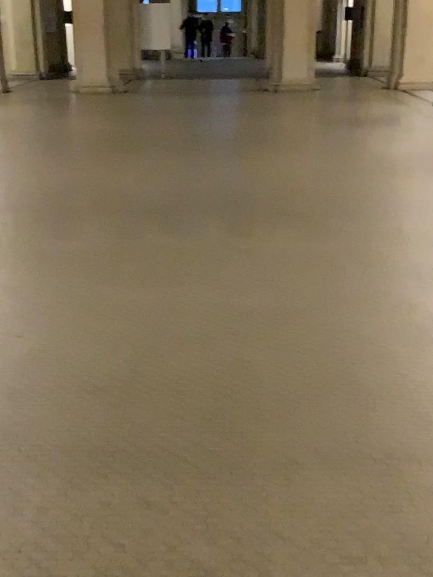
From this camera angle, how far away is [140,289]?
16.0 ft

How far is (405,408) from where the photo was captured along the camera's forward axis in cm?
342

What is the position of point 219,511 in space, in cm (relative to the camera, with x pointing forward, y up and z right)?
(268, -72, 1)

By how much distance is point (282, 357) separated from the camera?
3.93 metres

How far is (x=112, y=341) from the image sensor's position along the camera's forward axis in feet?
13.6

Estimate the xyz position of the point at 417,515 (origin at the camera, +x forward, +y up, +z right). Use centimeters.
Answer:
(264, -72, 64)

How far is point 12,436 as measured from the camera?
3.18 m

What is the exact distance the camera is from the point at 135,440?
10.4 ft

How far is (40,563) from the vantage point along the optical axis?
2396 millimetres

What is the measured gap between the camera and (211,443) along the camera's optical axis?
3.13 meters

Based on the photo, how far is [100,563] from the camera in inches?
94.5

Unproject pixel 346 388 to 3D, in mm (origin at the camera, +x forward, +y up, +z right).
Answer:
(3601, -432, 557)
